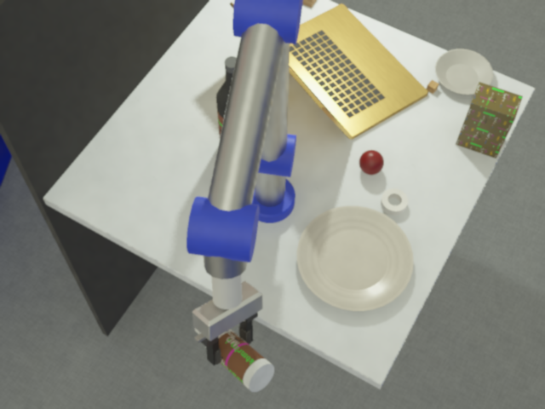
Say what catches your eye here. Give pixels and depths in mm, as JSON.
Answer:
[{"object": "box", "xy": [489, 119], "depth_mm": 1710}, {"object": "laptop", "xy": [351, 72], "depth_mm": 1918}]

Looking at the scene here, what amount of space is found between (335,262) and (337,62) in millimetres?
550

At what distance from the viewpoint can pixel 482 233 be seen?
8.879 ft

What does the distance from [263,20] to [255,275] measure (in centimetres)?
68.1

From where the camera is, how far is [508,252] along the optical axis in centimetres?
266.9

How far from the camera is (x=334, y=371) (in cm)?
245.3

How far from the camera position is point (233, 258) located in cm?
113.8

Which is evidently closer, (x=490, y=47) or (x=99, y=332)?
(x=99, y=332)

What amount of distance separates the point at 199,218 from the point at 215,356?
27.6 centimetres

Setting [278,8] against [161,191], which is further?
[161,191]

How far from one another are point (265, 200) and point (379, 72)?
1.612ft

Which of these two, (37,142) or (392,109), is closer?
(37,142)

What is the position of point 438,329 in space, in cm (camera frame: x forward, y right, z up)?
(252.8, 54.5, -40.9)

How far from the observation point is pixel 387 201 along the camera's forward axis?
5.671 ft

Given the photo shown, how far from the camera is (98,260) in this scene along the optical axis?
2.166 metres

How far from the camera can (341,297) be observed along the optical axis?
161.9cm

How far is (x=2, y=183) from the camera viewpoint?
2783 mm

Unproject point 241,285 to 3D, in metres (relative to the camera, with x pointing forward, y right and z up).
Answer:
(1.216, -0.049, -0.128)
